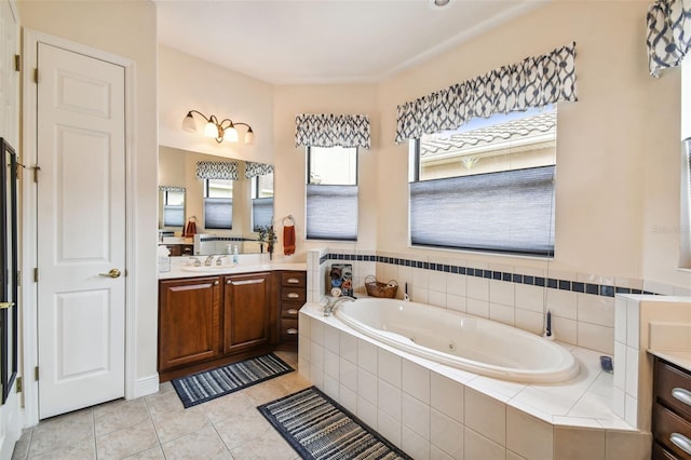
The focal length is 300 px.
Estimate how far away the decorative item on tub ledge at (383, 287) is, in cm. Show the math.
Edge pixels: (364, 284), (397, 291)
True size ≈ 33.9 cm
Apparent size = √((397 − 364)² + (291 − 284)²) = 34 px
Depth = focal length × true size ÷ apparent size = 300 × 33.9 ÷ 34 = 299.1 cm
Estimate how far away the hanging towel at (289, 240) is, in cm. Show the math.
Edge pixels: (289, 225), (289, 255)
True size ≈ 32.9 cm
Apparent size = 255 − 225 = 30 px
Depth = focal length × true size ÷ apparent size = 300 × 32.9 ÷ 30 = 329.0 cm
